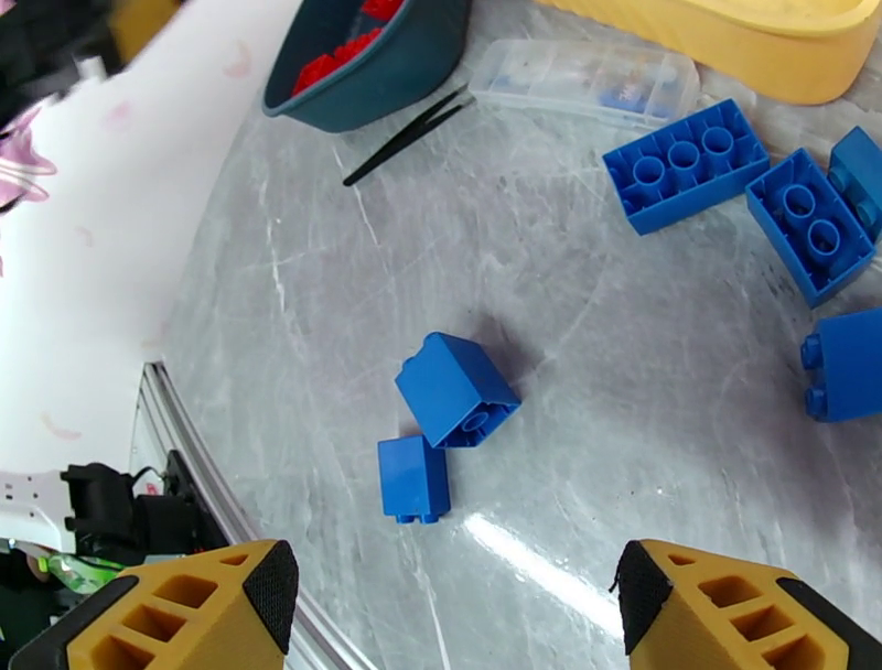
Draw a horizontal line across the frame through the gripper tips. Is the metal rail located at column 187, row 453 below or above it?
Above.
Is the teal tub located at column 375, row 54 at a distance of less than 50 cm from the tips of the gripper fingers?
Yes.
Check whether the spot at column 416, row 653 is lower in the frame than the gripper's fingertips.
Yes.
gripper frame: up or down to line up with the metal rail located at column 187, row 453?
Down.
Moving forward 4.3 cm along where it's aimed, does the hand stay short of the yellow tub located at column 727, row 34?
Yes.
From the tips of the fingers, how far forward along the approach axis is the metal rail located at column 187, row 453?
Approx. 25.8 cm.
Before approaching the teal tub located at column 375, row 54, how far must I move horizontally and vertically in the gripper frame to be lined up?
4.6 cm to the left and 12.4 cm up.
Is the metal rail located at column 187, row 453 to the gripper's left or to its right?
Left.
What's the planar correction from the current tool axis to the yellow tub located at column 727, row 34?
10.0 cm to the right and 13.0 cm up.
